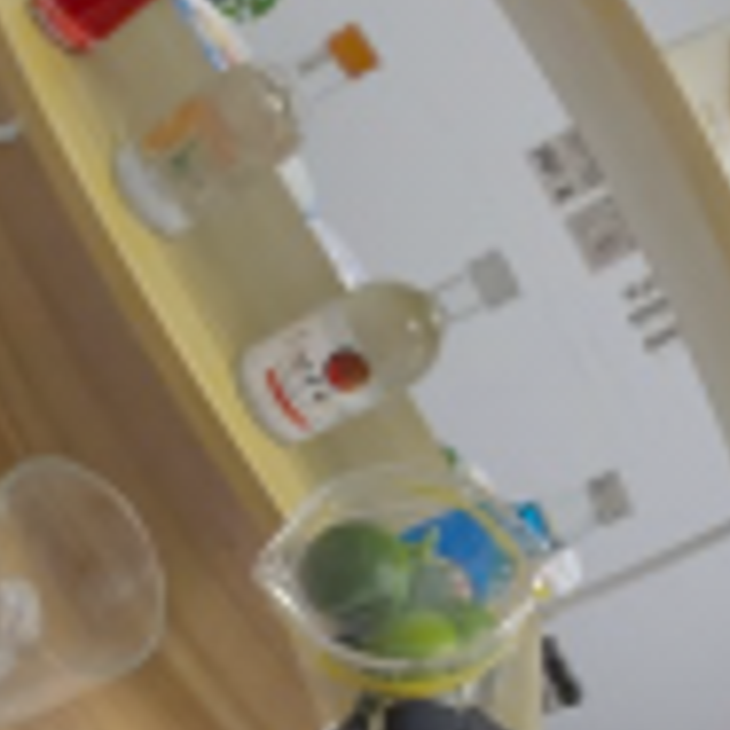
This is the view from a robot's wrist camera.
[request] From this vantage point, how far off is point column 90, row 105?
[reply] About 0.230 m
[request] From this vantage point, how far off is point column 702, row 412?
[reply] About 1.971 m
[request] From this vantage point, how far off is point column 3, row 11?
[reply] About 0.199 m
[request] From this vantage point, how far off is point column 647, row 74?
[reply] About 0.163 m
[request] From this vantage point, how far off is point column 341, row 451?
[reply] About 0.288 m
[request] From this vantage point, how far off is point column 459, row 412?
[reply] About 2.132 m
